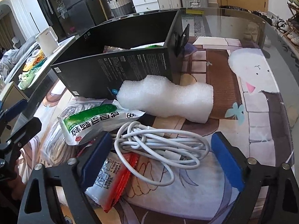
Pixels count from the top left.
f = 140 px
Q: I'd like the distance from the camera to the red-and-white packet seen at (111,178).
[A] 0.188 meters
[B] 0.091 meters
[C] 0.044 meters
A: [B]
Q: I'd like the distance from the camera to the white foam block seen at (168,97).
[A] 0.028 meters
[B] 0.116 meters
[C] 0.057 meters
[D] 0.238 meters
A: [B]
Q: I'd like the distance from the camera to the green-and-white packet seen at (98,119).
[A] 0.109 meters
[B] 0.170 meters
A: [A]
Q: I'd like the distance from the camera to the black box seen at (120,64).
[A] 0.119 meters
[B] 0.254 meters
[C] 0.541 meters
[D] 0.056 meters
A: [A]
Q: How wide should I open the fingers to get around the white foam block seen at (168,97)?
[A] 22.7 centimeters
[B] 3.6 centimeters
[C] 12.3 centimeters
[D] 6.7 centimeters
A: [B]
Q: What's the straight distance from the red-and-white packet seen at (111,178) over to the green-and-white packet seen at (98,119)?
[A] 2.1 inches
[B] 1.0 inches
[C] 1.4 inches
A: [A]
